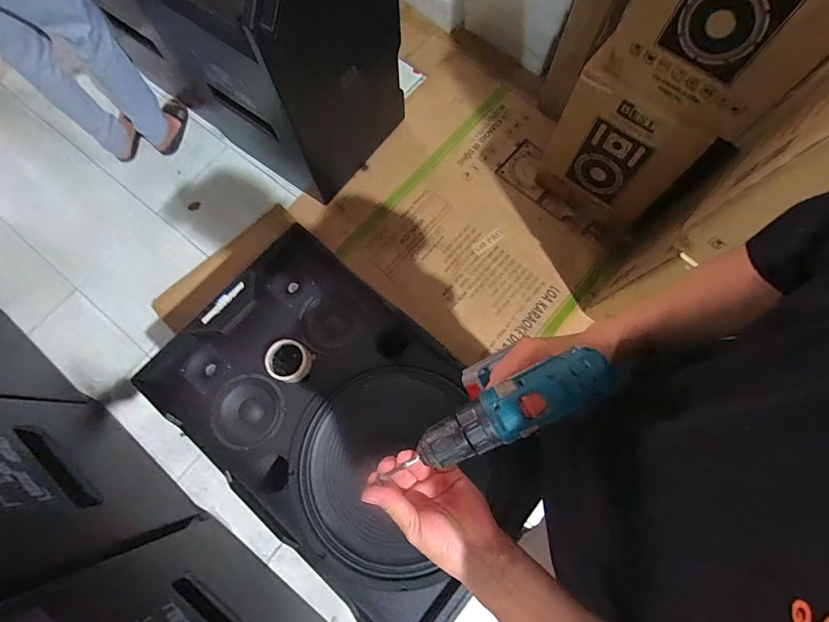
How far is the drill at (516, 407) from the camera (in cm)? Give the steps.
Edges: (418, 455), (610, 362)
Physical span: about 23.1 cm
Apparent span = sqrt((610 - 418)^2 + (455 - 362)^2) = 213 px
Focal length: about 410 px
Depth = focal length * physical span / apparent span = 410 * 23.1 / 213 = 44.5 cm
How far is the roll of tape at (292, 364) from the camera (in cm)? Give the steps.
Edges: (263, 361), (313, 361)
Physical span: about 11.1 cm
Apparent span = 313 - 263 = 50 px
Depth = focal length * physical span / apparent span = 410 * 11.1 / 50 = 91.0 cm
